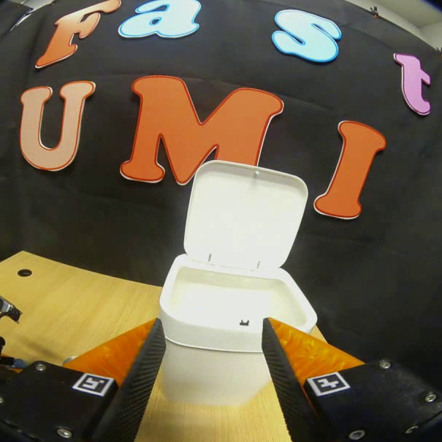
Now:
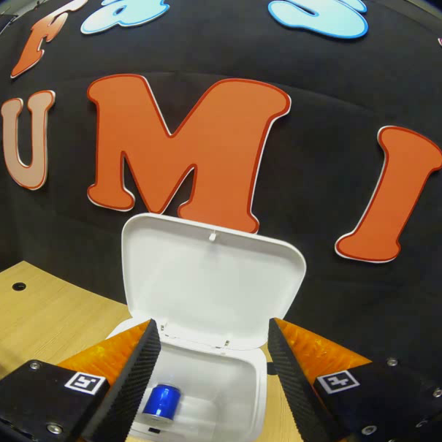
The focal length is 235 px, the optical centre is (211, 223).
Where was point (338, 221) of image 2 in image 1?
[315, 185]
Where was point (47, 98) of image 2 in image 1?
[86, 87]
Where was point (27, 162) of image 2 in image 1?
[51, 145]
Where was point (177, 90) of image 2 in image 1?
[205, 92]
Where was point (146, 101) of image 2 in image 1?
[183, 98]
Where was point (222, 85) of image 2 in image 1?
[239, 92]
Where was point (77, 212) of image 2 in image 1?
[101, 189]
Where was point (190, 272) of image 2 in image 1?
[240, 201]
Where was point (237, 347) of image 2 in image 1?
[266, 268]
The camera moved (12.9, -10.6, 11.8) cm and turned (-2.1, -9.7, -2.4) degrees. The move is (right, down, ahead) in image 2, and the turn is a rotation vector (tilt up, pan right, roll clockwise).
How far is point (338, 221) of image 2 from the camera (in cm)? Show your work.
In image 1: (315, 185)
Lens distortion: too large to triangulate
Depth ≈ 35.5 cm
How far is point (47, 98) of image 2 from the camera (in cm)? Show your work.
In image 1: (86, 87)
Lens distortion: too large to triangulate
Depth ≈ 34.8 cm
